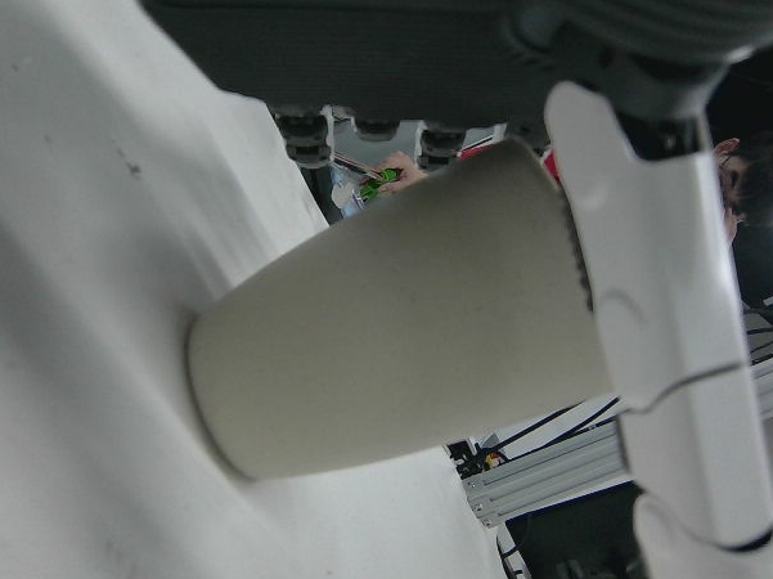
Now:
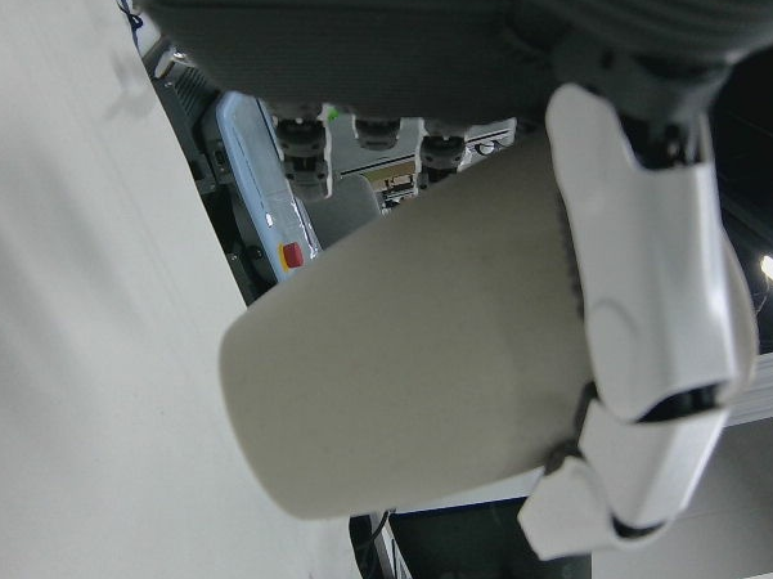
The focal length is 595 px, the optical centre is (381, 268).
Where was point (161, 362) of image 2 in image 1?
hidden
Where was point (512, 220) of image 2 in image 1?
moved
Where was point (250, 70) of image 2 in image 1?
on the gripper
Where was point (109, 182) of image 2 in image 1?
hidden
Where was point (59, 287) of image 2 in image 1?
hidden
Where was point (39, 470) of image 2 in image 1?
[405, 556]
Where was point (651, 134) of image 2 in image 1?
on the gripper
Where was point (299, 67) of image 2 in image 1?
on the gripper
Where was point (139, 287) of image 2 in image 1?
hidden
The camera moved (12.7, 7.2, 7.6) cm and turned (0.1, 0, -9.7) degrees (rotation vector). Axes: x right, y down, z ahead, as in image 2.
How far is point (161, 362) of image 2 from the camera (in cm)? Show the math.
Match in image 1: hidden, so can't triangulate
Depth by eye ≈ 36.6 cm
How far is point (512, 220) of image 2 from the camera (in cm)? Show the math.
Match in image 1: it moved, so can't triangulate
Depth by eye ≈ 10.8 cm
